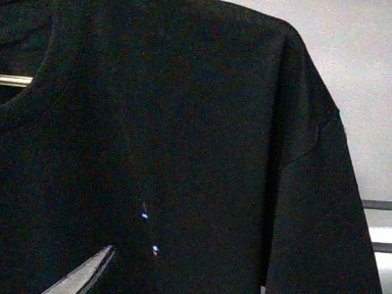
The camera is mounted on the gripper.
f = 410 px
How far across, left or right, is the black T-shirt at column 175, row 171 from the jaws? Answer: Left: 6.1 centimetres
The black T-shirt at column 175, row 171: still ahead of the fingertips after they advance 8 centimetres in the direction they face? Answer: Yes
